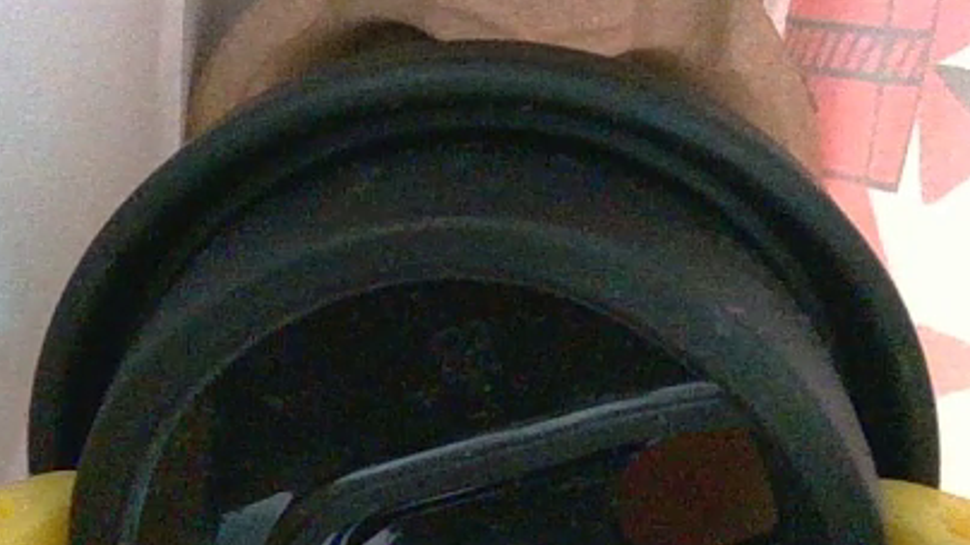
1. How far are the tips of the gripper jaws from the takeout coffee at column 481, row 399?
Distance is 2.3 cm.
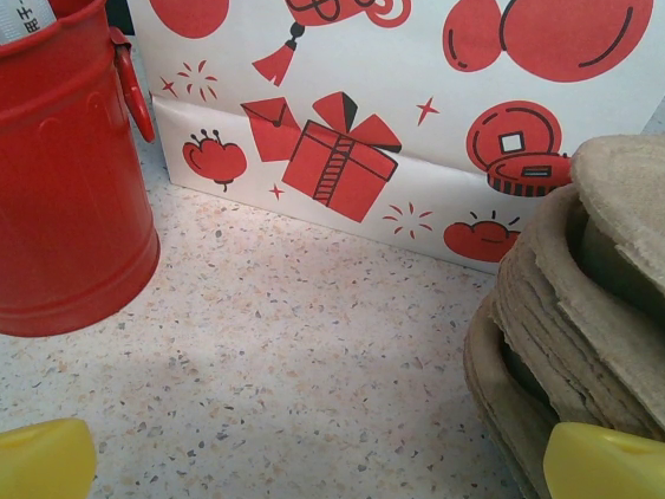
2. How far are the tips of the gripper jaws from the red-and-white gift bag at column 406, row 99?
Distance is 14.4 cm.
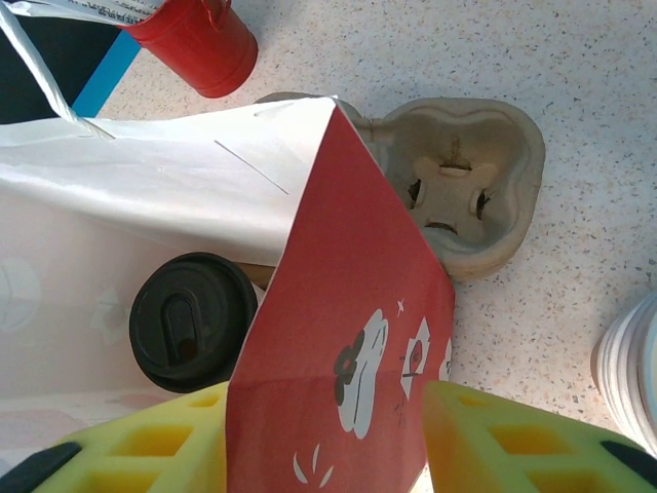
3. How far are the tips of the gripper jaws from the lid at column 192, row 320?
Distance is 17.4 cm.
